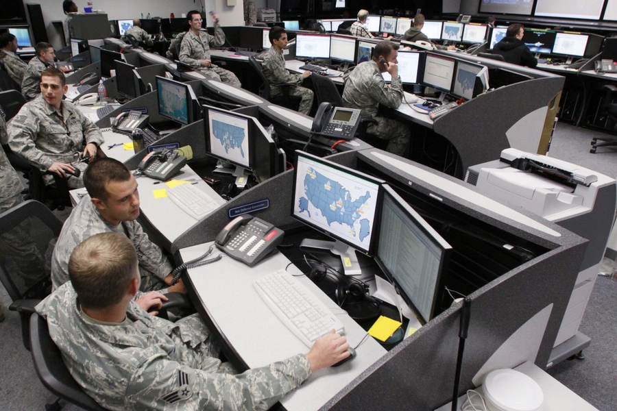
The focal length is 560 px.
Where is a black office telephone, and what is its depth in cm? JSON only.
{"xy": [249, 239], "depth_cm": 218.3}
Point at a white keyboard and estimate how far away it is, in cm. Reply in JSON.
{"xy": [297, 307], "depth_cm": 186.7}
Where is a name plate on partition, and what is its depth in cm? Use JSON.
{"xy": [249, 208], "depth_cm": 228.6}
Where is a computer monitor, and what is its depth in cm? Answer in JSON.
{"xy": [410, 255], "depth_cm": 173.0}
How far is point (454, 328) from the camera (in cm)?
145.8
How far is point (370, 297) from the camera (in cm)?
196.8
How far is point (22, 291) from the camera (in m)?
2.10
